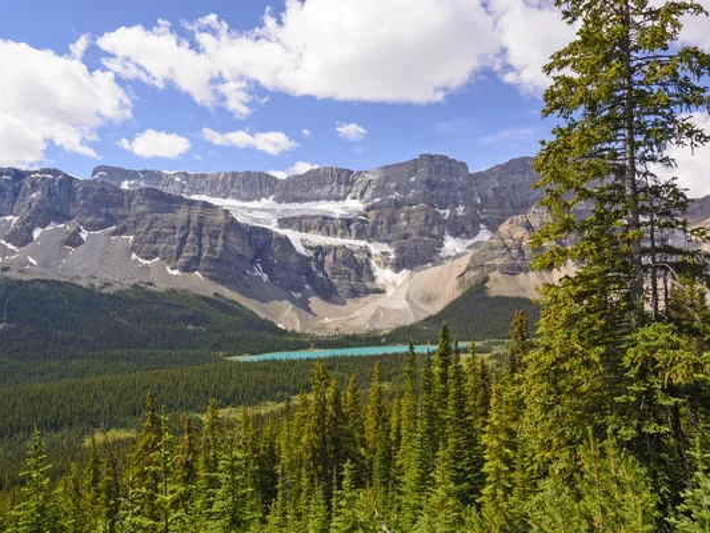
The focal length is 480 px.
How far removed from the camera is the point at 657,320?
1190 centimetres

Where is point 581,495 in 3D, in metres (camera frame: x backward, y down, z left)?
(-10.90, 5.16, -5.11)

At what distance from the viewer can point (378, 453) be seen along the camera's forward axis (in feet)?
196

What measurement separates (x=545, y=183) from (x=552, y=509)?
8619 millimetres

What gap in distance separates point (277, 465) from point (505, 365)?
4017 cm

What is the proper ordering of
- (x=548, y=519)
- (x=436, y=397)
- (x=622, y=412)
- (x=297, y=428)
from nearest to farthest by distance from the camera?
(x=548, y=519) < (x=622, y=412) < (x=436, y=397) < (x=297, y=428)

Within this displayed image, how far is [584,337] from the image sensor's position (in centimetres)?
1237

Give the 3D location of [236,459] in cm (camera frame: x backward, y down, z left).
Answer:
(-2718, 1084, 667)

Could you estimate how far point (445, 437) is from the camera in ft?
152

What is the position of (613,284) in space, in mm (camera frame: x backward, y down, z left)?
(-12579, 472, -6727)

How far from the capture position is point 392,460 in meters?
60.6

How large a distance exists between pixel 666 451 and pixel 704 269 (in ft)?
14.8

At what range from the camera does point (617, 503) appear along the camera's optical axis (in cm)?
861

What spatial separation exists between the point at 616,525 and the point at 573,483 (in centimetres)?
416

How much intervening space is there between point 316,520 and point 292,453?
91.6ft

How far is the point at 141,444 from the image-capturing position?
139ft

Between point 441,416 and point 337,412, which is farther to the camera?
point 337,412

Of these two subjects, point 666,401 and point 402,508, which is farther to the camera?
point 402,508

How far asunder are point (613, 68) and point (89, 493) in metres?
60.4

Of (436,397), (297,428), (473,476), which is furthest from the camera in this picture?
(297,428)

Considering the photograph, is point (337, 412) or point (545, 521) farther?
point (337, 412)

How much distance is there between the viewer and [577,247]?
12406 mm

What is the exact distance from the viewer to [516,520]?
20100 mm
